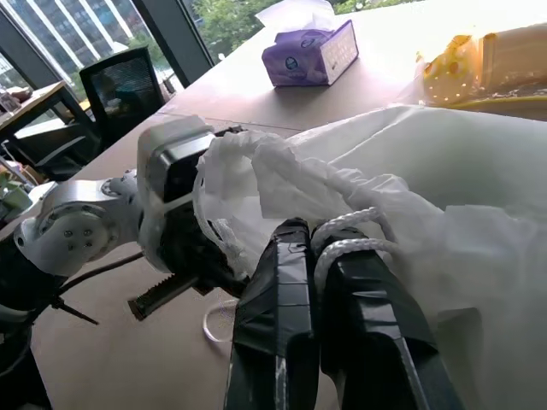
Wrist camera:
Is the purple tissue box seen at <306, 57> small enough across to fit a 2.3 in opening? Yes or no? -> No.
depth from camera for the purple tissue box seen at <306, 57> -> That's 473 mm.
